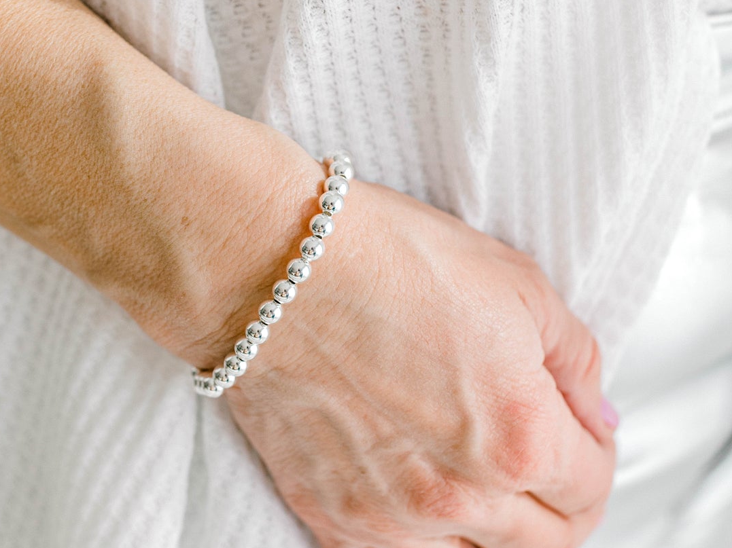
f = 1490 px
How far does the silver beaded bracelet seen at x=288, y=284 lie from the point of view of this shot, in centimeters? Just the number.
32.9
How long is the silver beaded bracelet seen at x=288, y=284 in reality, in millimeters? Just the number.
62
